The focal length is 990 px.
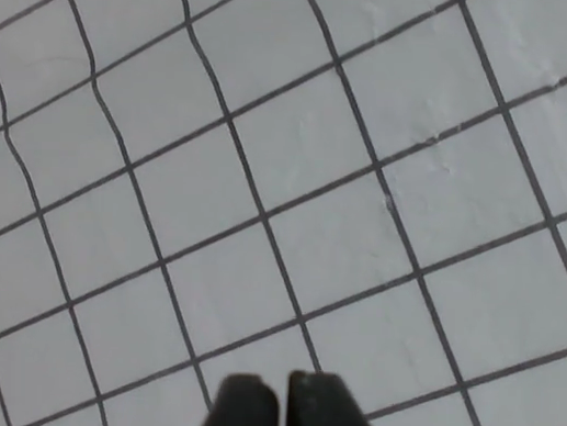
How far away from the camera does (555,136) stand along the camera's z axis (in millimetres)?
319

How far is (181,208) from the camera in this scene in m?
0.375

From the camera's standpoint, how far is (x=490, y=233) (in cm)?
32.8

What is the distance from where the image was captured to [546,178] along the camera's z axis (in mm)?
320

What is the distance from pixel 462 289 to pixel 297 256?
0.198 feet

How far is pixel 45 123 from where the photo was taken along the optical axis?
1.310ft

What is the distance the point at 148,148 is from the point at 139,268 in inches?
1.84

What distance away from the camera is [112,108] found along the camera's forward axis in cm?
38.7

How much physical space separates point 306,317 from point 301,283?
12 millimetres

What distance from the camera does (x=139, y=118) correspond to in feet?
1.252

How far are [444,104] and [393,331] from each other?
0.079 m

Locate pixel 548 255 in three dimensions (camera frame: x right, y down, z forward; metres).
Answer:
(0.085, 0.014, 0.320)

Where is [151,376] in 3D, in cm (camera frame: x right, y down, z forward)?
(-5.1, 6.3, 38.2)

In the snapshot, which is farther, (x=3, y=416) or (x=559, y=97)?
(x=3, y=416)

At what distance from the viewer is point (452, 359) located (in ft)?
1.097

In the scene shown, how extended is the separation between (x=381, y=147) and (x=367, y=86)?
22 millimetres

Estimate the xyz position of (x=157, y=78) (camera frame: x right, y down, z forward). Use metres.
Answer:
(-0.048, -0.052, 0.378)

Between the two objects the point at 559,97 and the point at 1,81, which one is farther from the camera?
the point at 1,81

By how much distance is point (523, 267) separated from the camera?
1.063 ft

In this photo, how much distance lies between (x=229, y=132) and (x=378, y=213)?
6.5 centimetres
